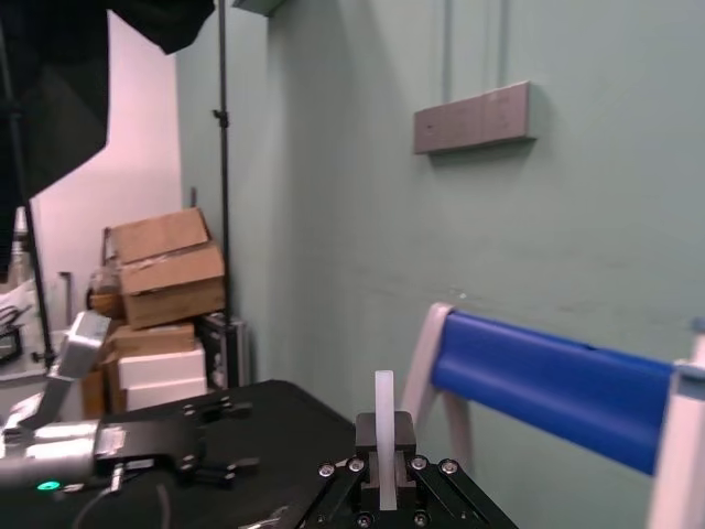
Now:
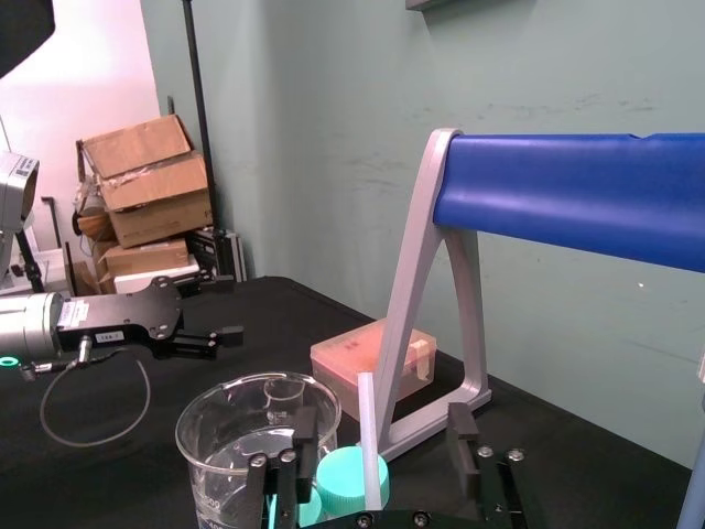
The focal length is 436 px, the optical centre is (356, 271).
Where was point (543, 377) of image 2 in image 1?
[537, 500]
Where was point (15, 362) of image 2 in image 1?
[56, 486]
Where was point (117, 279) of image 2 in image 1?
[122, 360]
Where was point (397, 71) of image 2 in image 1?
[404, 199]
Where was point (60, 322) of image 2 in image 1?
[98, 449]
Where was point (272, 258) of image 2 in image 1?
[276, 349]
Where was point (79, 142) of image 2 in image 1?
[107, 229]
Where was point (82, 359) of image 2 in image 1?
[115, 487]
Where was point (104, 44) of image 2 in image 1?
[139, 139]
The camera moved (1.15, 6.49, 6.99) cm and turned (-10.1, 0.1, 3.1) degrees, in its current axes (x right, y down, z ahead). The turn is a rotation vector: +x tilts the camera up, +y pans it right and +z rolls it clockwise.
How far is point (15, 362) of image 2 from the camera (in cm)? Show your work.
Match in image 1: (56, 486)
Lens distortion: small
Without the rotation = (56, 486) rotated by (10.1, -0.1, -3.1) degrees = (85, 412)
Shift in x = 85 − 15 = 70 px
Pixels from centre = 85 − 356 = -271 px
Depth = (focal length × move right − pixels from centre × move ahead) ÷ shift = (436 × 1.15 − (-271) × 6.99) ÷ 70 = (501.4 − (-1894.29)) ÷ 70 = 2395.69 ÷ 70 = 34.2 cm
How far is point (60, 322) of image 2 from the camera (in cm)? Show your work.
Match in image 1: (98, 449)
Lens distortion: small
Without the rotation = (98, 449) rotated by (10.1, -0.1, -3.1) degrees = (119, 377)
Shift in x = 119 − 60 = 59 px
Pixels from centre = 119 − 356 = -237 px
Depth = (focal length × move right − pixels from centre × move ahead) ÷ shift = (436 × 1.15 − (-237) × 6.99) ÷ 59 = (501.4 − (-1656.63)) ÷ 59 = 2158.03 ÷ 59 = 36.6 cm
